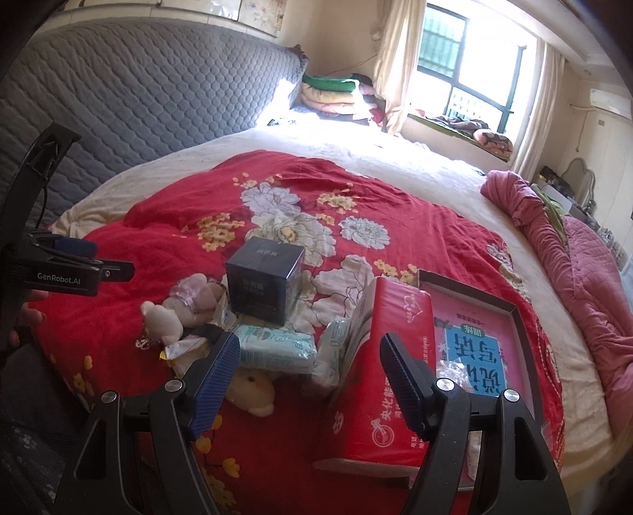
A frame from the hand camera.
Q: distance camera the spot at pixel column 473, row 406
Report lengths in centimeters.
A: 6.3 cm
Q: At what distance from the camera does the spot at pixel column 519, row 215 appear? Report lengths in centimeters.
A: 72.2 cm
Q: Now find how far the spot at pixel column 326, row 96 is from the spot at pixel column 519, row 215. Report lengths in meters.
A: 1.573 m
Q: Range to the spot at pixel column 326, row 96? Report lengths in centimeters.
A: 153.4 cm
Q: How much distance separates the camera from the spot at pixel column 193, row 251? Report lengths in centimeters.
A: 34.8 cm
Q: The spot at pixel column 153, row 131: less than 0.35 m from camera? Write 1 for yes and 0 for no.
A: 0
